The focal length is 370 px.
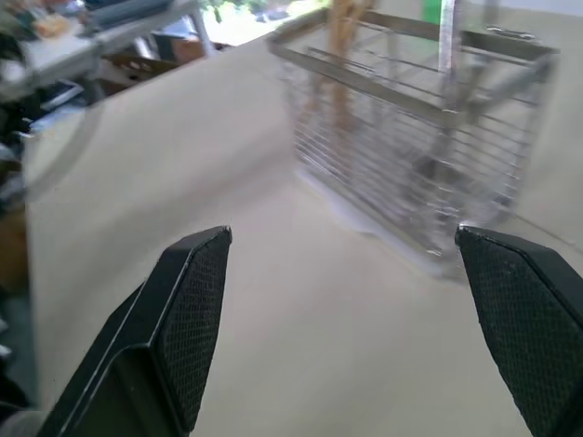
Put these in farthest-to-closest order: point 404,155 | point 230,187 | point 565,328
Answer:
point 230,187
point 404,155
point 565,328

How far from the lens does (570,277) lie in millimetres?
66

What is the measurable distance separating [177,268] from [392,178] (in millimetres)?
241

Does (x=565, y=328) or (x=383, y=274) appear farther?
(x=383, y=274)

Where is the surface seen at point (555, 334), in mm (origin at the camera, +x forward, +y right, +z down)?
(63, 46, 20)

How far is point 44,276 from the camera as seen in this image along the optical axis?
35.8cm

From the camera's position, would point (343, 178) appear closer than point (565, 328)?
No

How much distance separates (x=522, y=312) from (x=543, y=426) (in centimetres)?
2.0

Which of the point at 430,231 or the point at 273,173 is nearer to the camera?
the point at 430,231

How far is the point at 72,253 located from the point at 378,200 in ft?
1.018

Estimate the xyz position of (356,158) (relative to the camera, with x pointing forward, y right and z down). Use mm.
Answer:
(312, 55, -51)

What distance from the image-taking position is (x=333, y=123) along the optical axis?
12.36 inches

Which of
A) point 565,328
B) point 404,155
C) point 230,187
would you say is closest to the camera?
point 565,328

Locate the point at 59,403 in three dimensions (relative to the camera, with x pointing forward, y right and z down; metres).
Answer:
(0.050, -0.033, 0.026)

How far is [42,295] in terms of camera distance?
341mm

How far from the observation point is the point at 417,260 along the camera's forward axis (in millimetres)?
285

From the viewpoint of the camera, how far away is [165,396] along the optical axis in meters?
0.061

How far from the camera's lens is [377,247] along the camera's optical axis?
0.302 m

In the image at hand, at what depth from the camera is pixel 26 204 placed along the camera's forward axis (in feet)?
1.490

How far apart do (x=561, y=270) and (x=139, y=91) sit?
72.0 centimetres

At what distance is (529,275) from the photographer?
70 mm

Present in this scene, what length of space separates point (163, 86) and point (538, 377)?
70.6 cm

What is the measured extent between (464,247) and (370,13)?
0.258 meters
